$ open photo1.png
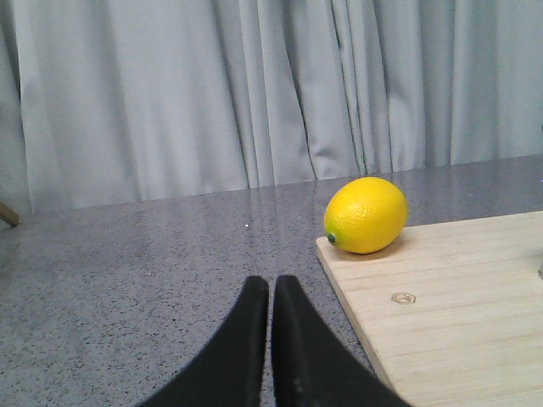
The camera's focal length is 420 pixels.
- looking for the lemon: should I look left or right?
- Right
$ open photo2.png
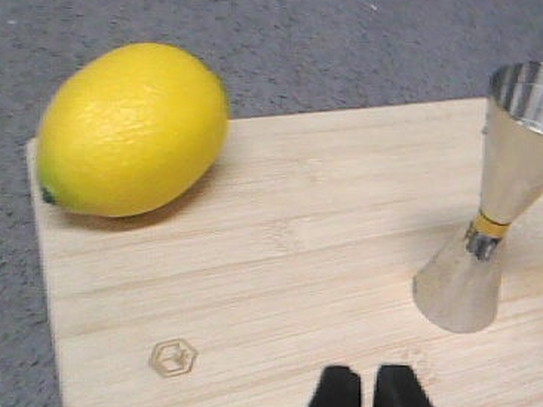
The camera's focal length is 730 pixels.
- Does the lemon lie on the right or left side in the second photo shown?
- Left
